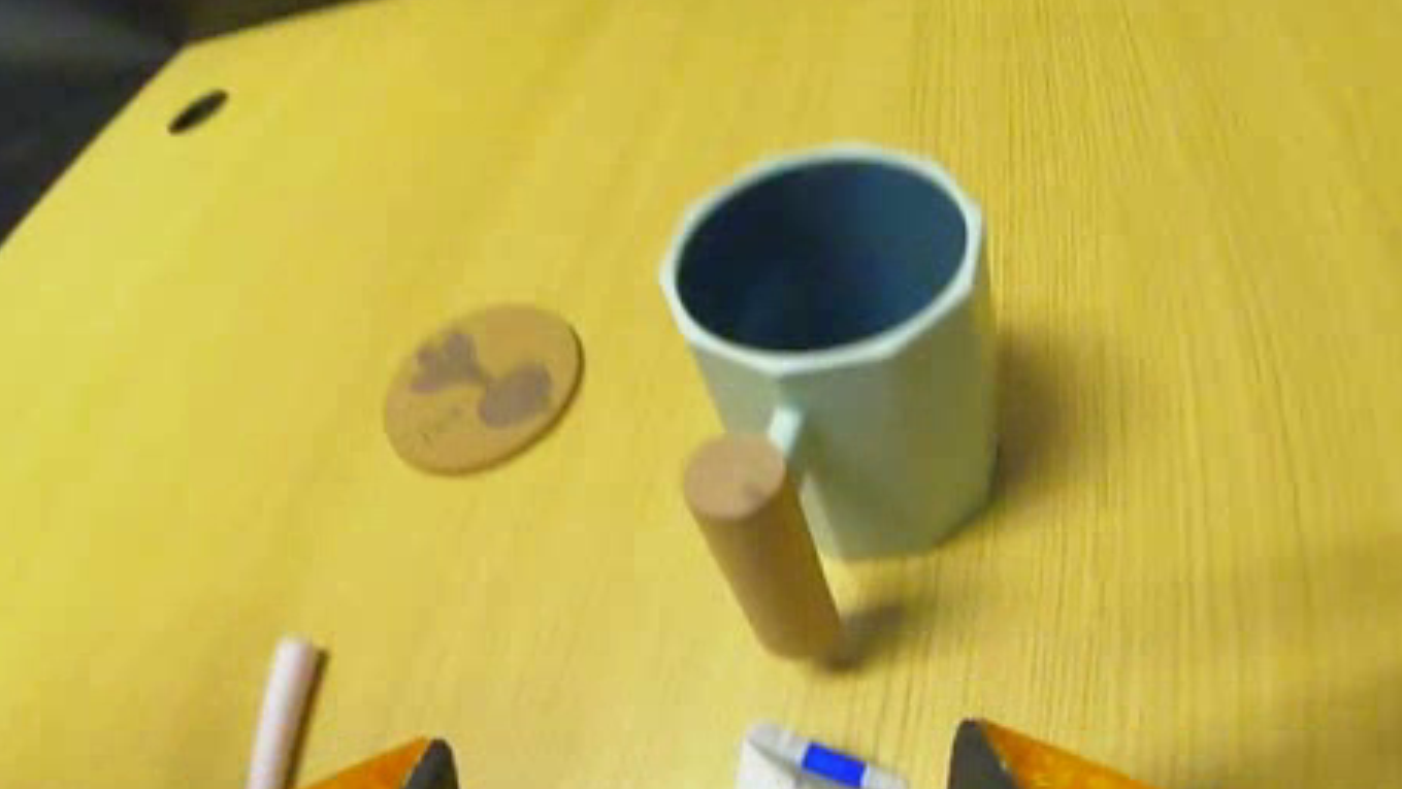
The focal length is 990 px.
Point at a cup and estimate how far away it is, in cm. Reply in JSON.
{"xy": [827, 252], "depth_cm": 26.9}
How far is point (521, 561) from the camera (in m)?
0.307
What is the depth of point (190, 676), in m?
0.304
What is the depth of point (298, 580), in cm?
32.4
